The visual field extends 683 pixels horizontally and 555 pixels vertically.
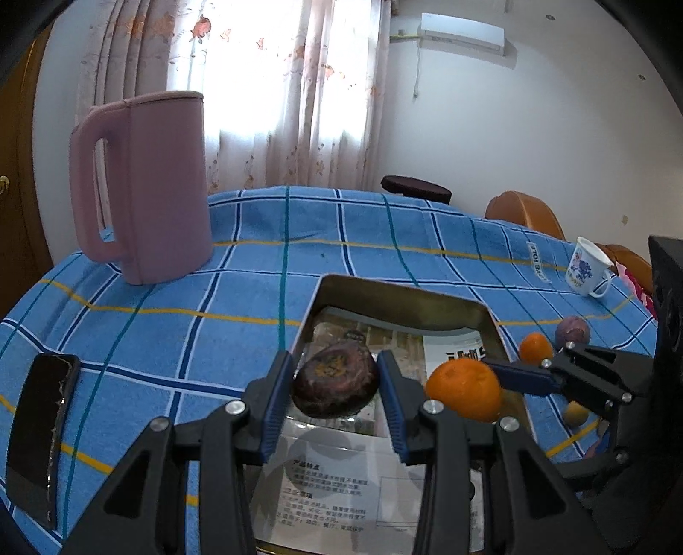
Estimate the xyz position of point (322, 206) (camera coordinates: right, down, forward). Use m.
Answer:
(-0.017, -0.126, 0.372)

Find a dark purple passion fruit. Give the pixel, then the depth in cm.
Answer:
[335, 382], 10.0 cm

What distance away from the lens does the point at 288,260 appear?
0.318 meters

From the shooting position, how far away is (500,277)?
1.138 ft

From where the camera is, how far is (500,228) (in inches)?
15.82

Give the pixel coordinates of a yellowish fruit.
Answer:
(576, 413)

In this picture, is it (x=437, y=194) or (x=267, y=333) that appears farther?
(x=437, y=194)

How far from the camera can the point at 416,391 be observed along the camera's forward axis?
87 millimetres

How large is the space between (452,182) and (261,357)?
2545 millimetres

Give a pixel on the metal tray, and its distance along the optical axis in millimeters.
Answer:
[397,298], 217 millimeters

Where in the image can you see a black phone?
[41,431]

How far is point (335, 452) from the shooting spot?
13.4 centimetres

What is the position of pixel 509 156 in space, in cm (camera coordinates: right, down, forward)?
(163.0, -125.8, 177.0)

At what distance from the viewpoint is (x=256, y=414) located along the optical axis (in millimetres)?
74

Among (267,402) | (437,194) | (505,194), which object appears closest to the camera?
(267,402)

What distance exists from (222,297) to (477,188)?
2.548 m

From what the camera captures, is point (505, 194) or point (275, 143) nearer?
point (275, 143)

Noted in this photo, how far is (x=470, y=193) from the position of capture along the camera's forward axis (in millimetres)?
2122

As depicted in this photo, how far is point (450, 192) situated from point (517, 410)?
7.061 feet

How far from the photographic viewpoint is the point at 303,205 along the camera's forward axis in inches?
14.50

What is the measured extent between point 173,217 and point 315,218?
7.78 inches

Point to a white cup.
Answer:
(587,266)

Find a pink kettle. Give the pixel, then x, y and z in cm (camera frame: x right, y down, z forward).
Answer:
(145, 183), at (-19.0, -11.0, 19.6)
